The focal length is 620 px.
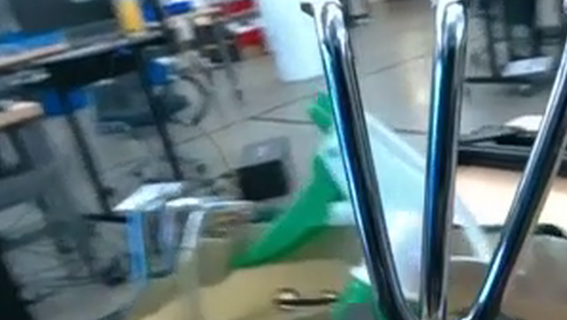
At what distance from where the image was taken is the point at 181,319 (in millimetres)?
222

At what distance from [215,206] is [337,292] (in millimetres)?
57

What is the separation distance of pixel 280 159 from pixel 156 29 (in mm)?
929

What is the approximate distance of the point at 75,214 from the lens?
312.7cm

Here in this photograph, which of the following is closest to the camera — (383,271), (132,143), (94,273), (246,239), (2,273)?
(383,271)

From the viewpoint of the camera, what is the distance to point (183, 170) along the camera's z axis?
13.885ft

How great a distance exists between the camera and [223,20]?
6397 mm

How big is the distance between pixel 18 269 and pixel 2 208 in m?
0.43

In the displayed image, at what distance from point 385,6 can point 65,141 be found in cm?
406.7

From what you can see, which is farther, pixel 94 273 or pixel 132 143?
pixel 132 143

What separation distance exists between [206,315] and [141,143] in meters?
4.08

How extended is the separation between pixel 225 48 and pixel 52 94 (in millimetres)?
3305

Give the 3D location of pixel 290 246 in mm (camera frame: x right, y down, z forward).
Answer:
(3, 31, 222)

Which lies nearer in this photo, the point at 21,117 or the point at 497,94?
the point at 21,117

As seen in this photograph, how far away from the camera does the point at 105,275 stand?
2.99 metres

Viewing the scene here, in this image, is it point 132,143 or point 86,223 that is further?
point 132,143

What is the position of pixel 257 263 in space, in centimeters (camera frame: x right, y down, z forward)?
(-0.9, 3.9, 23.0)

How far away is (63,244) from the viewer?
3.30 m

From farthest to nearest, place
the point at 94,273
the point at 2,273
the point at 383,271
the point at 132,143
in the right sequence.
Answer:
the point at 132,143 → the point at 94,273 → the point at 2,273 → the point at 383,271

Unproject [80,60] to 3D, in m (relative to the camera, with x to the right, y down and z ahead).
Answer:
(-0.995, -0.488, 3.305)

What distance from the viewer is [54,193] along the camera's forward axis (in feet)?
10.00

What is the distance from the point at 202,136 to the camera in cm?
494.1

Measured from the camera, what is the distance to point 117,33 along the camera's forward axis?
3.32 m
